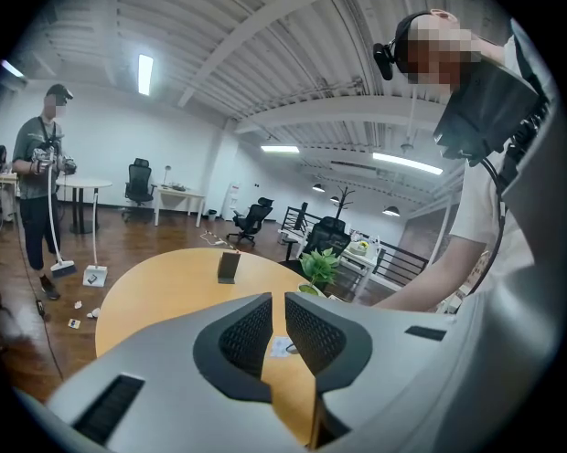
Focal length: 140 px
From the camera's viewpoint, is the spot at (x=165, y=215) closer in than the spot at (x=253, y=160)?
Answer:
yes
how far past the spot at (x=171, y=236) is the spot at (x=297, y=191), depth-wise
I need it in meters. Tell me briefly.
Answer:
In this image, the spot at (x=297, y=191) is behind the spot at (x=171, y=236) by roughly 3.47 meters.
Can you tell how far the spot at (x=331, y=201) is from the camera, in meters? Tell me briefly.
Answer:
From where the picture was taken, the spot at (x=331, y=201) is about 5.09 meters away.
